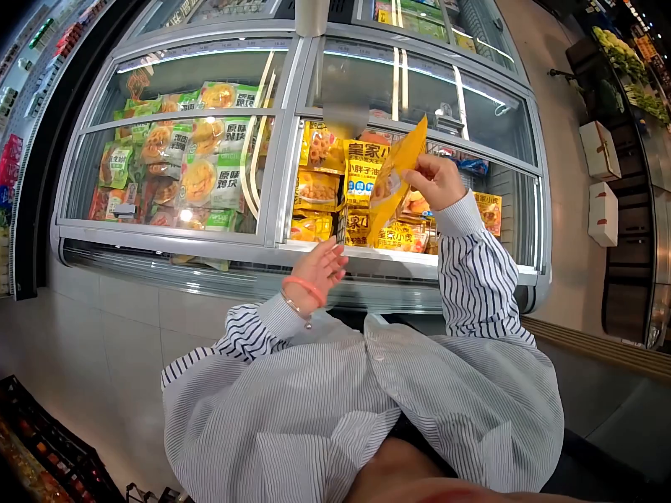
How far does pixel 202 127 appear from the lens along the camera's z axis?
680 mm

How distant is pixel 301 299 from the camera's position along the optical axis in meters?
0.355

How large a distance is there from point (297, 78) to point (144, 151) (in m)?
0.609

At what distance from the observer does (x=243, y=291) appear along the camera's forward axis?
72.5 centimetres

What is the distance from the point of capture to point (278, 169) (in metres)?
0.528

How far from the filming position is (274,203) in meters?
0.529

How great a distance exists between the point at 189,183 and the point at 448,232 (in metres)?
0.712

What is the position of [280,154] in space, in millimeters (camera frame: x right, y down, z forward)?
(-122, -212, 527)

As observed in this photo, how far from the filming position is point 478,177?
1.063 metres

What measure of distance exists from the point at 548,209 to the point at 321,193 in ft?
2.683

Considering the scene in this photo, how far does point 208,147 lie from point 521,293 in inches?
47.46

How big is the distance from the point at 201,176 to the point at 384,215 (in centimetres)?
59.4

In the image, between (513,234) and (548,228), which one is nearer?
(548,228)

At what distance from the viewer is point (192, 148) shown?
698 millimetres

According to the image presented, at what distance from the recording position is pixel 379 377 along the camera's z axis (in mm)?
242

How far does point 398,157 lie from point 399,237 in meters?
0.513

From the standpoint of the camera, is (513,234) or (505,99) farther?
(513,234)

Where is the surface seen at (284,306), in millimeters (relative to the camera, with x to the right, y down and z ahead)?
(-71, 76, 346)

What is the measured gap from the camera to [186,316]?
52.54 inches

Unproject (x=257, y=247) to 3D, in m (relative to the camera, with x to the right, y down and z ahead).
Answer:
(-0.164, -0.009, 0.524)
